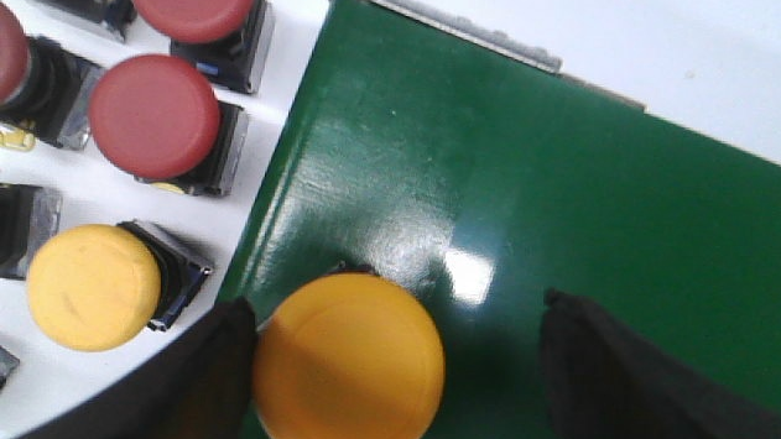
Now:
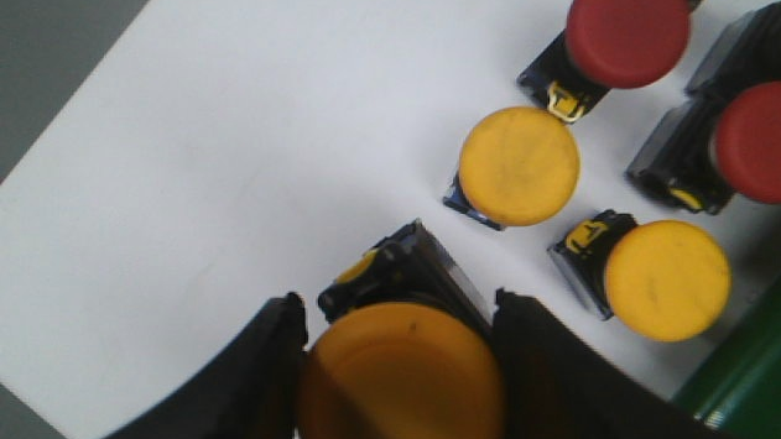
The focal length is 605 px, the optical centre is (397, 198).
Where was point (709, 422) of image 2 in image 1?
hidden
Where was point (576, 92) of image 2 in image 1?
[20, 121]
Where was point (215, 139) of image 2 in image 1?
out of view
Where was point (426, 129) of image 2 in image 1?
out of view
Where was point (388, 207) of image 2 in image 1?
out of view
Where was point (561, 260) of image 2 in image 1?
hidden
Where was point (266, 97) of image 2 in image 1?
out of view
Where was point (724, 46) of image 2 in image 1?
hidden
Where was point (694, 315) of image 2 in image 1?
[122, 313]
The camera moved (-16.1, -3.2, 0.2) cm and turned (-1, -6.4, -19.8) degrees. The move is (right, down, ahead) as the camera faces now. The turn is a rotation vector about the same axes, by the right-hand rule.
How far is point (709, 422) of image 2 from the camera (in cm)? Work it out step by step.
In image 1: hidden, so can't triangulate
Depth ≈ 19.5 cm
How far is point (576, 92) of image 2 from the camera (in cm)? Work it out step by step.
In image 1: (20, 121)
Lens distortion: small
Without the rotation = (20, 121) rotated by (1, 6.4, 19.8) degrees = (152, 9)
Disparity in x = 152 - 576 = -424 px
Pixels from centre = 152 - 397 = -245 px
Depth = (focal length · move right - pixels from centre · move ahead) / disparity = (605 · (-16.1) - (-245) · 0.2) / (-424) = (-9740.5 - (-49)) / (-424) = -9691.5 / (-424) = 22.9 cm
